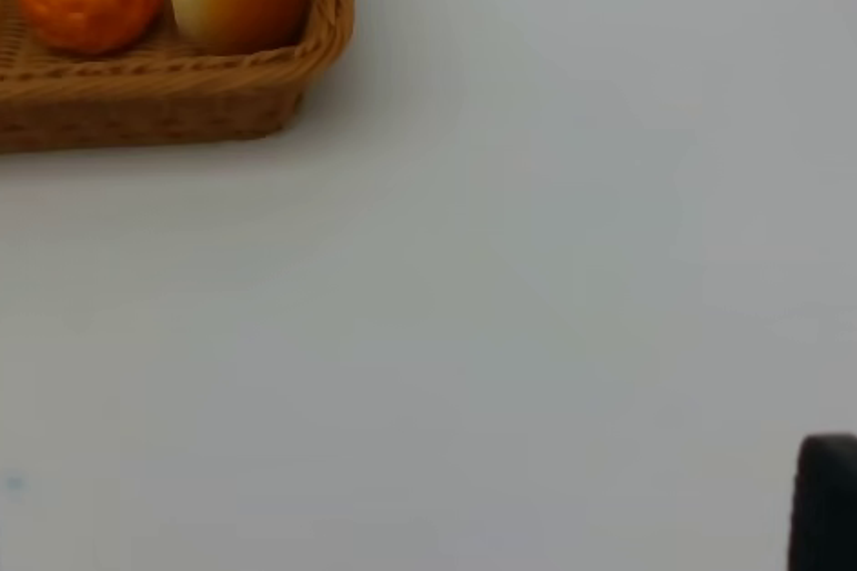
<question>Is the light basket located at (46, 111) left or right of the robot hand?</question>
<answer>Left</answer>
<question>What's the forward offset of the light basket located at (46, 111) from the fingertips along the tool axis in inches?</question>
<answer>15.3 inches</answer>
